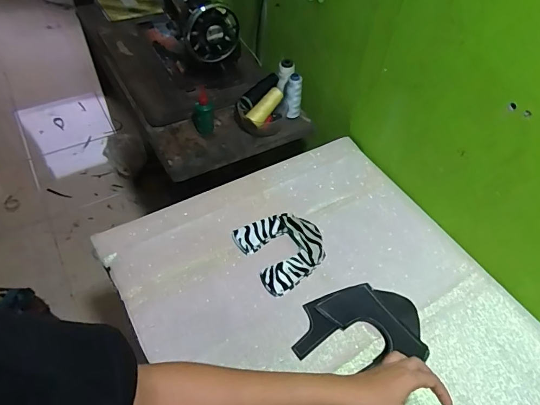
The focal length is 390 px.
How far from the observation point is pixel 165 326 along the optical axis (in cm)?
63.3

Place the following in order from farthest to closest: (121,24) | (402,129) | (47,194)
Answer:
(47,194)
(121,24)
(402,129)

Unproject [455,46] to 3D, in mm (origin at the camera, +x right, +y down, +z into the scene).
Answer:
(305, -256, 634)

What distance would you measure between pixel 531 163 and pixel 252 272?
0.478 meters

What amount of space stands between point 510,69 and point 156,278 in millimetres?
656

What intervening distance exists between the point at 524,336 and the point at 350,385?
0.420 metres

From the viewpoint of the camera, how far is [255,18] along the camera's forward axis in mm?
1170

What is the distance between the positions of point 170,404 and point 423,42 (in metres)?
0.682

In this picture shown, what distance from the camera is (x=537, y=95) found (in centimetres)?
54.1

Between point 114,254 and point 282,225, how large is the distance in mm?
313

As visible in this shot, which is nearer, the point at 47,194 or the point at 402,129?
the point at 402,129

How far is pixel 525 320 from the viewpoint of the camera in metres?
0.668

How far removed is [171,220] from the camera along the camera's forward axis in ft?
2.486

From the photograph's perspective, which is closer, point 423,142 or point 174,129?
point 423,142

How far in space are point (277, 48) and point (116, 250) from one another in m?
0.721

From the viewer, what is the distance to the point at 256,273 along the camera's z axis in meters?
0.697

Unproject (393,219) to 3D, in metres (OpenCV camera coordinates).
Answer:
(0.252, 0.035, 0.791)

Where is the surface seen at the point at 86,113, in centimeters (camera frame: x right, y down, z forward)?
(-94.3, -45.9, 200.2)

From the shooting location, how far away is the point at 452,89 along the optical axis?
0.669 m

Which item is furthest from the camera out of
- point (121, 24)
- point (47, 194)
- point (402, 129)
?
point (47, 194)

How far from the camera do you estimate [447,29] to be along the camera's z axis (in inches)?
25.10

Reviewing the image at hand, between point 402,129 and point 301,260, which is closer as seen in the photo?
point 301,260

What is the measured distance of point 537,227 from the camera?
0.605 m
